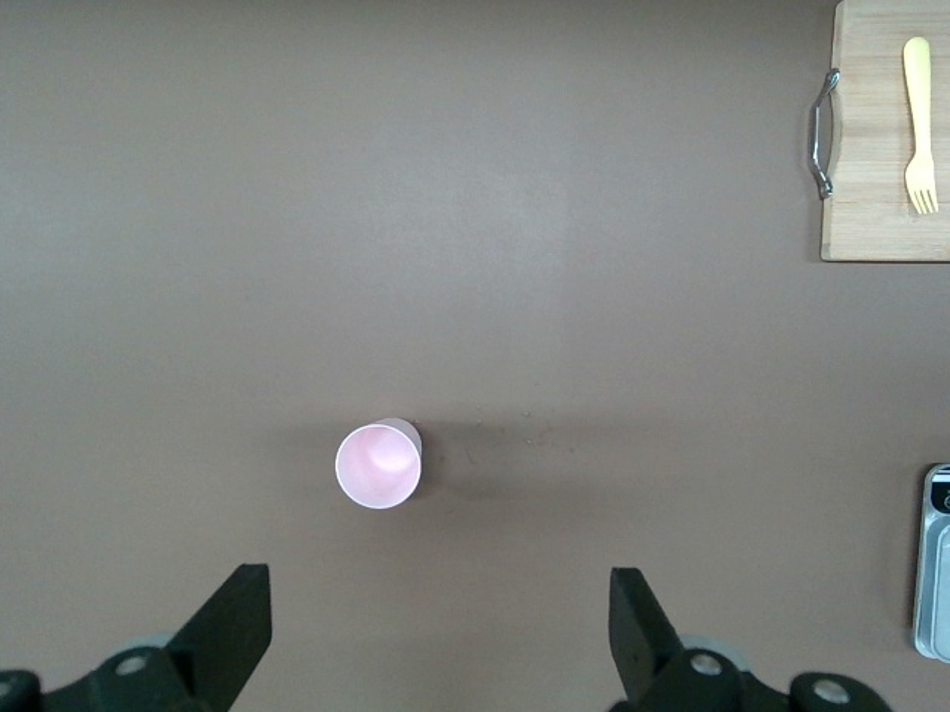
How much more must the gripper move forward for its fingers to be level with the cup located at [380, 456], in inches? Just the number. 16.4
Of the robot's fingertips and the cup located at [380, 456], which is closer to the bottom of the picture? the robot's fingertips
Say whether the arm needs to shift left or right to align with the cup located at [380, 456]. left
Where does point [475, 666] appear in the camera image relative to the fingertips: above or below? below
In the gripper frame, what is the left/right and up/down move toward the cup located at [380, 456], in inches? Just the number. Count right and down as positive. -3.6, 2.7
